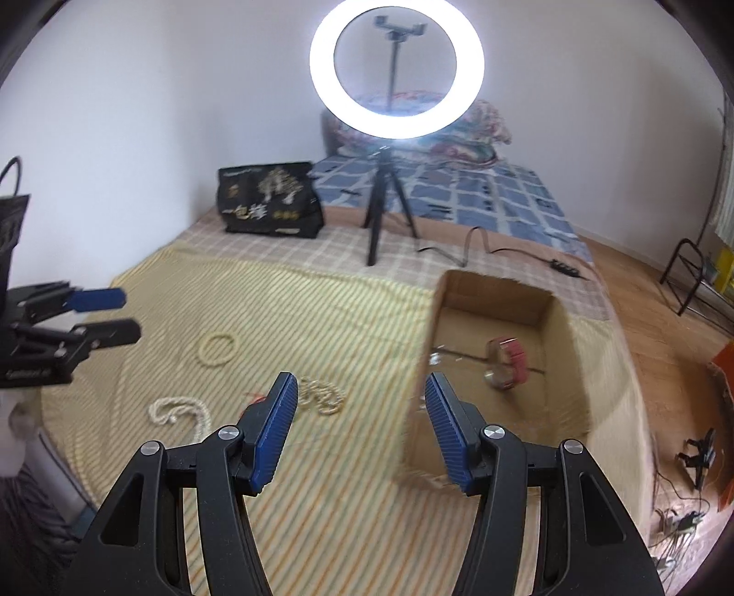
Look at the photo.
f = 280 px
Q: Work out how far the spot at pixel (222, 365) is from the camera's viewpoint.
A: roughly 31.4 centimetres
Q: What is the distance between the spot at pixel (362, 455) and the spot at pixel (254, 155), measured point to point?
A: roughly 86.4 centimetres
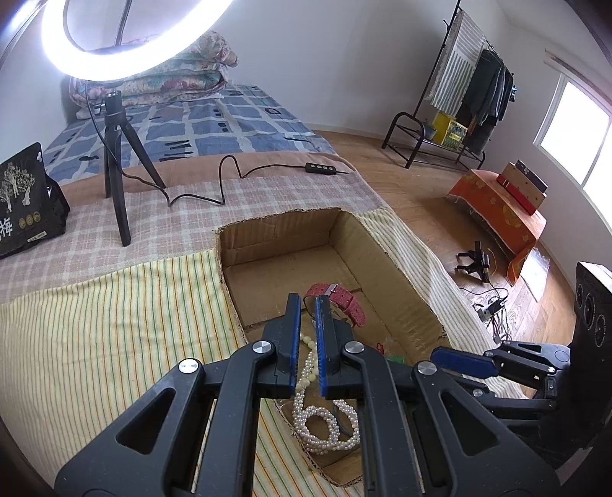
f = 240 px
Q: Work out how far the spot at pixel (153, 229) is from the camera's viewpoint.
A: roughly 27.5 centimetres
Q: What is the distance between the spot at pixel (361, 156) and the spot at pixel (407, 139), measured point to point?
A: roughly 83.0 centimetres
